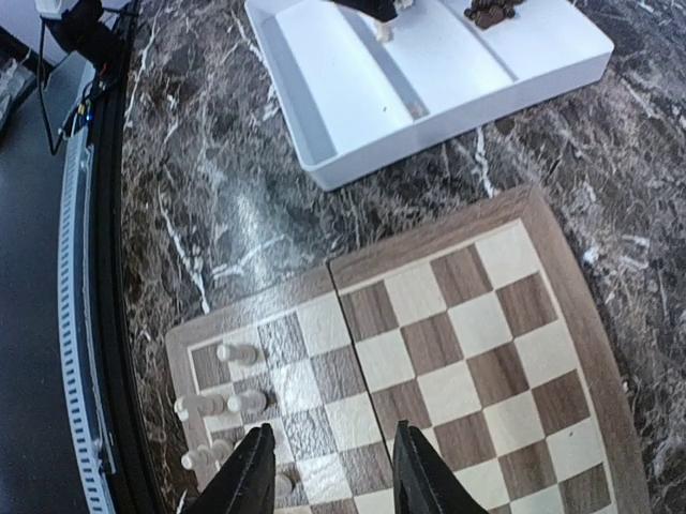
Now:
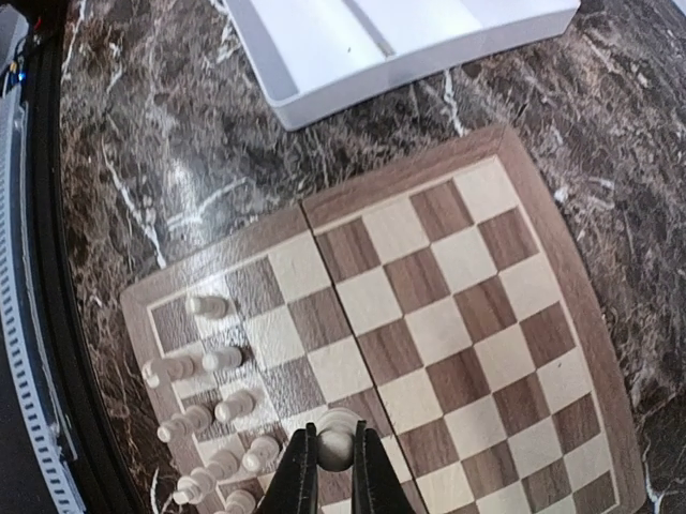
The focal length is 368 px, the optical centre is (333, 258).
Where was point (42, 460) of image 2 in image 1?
[83, 470]
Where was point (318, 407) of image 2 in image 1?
[331, 454]
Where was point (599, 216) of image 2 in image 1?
[631, 277]
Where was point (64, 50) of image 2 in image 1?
[127, 98]
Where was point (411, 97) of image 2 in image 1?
[442, 157]
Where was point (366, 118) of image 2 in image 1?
[398, 179]
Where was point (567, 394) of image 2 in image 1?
[577, 463]
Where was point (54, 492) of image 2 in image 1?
[89, 499]
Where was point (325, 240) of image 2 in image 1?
[348, 301]
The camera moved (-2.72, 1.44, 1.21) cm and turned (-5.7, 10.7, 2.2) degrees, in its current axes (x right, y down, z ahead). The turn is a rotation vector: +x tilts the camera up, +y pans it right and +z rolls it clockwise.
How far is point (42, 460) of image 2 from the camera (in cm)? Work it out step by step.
Same point in image 1: (83, 470)
Lens distortion: too large to triangulate
Depth by eye ~ 23.9 cm
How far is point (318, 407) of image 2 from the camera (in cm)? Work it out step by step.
Same point in image 1: (331, 454)
Lens distortion: too large to triangulate
Depth by eye ~ 19.5 cm
